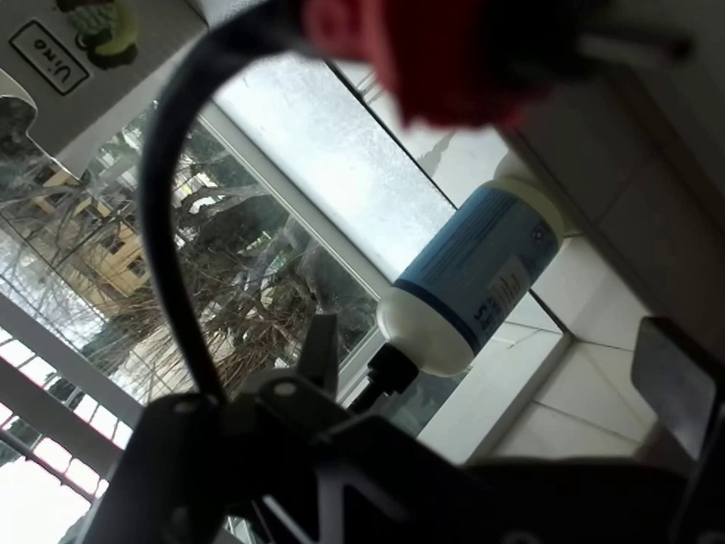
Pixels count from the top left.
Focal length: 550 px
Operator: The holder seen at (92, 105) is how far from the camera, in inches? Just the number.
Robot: 18.0
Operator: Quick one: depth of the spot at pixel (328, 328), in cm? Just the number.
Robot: 14.5
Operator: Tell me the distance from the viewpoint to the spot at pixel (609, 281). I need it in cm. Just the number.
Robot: 36.2
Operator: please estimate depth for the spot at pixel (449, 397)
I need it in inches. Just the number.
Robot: 21.0
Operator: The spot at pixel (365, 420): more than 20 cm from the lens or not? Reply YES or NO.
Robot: NO
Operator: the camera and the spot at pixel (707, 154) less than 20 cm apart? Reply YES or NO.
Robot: NO
